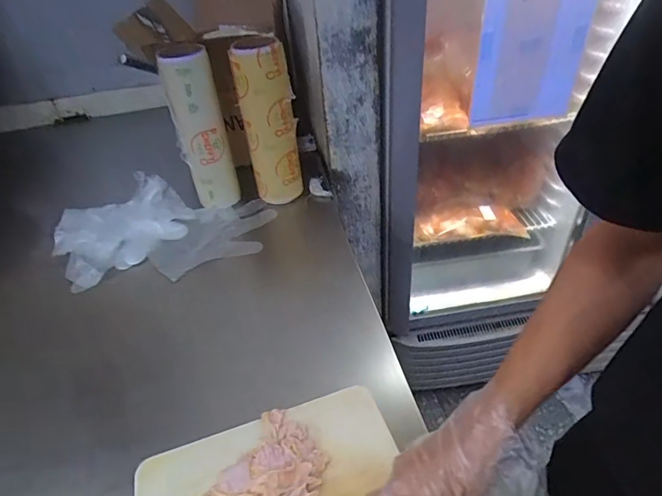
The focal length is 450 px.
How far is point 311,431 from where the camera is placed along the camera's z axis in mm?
554

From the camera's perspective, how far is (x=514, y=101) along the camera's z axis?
907 millimetres

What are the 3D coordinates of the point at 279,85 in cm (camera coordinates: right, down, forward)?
(-9.6, -30.2, 84.0)

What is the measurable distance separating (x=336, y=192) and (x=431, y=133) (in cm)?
25.2

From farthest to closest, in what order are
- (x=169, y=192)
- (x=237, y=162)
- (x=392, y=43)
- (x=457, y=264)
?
(x=457, y=264), (x=237, y=162), (x=169, y=192), (x=392, y=43)

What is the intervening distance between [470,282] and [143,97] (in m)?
1.176

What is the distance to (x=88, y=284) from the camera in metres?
0.834

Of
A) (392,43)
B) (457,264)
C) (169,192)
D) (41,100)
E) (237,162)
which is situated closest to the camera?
(392,43)

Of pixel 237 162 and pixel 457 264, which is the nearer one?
pixel 237 162

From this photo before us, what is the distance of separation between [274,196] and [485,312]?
755 millimetres

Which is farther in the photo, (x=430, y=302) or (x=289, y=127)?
(x=430, y=302)

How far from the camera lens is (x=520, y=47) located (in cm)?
83.0

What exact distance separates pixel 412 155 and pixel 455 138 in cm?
11.4

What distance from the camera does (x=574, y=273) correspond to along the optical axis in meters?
0.422

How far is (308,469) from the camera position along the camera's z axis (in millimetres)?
512

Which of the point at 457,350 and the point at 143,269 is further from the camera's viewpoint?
the point at 457,350

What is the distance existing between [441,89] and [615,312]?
2.573 ft

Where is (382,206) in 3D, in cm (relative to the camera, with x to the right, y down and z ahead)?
(12.6, -10.0, 109.3)

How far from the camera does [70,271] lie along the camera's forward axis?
0.843 m

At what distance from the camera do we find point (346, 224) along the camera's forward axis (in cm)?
109.8

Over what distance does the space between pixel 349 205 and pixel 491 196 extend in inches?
17.24

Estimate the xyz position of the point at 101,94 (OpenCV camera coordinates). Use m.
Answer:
(-0.736, -0.493, 1.455)

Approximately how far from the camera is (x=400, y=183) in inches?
41.83
